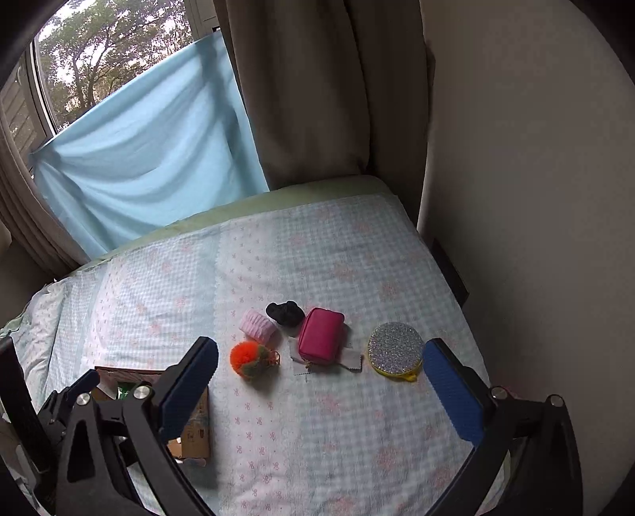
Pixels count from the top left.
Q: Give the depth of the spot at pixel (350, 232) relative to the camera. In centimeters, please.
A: About 59.4 centimeters
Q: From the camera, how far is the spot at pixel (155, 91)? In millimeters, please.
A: About 552 millimeters
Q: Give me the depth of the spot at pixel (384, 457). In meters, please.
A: About 0.296 meters
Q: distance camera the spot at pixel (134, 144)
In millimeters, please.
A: About 672 millimeters
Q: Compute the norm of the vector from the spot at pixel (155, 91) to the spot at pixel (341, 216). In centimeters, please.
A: About 82.4 centimeters
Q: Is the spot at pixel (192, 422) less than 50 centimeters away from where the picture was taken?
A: Yes
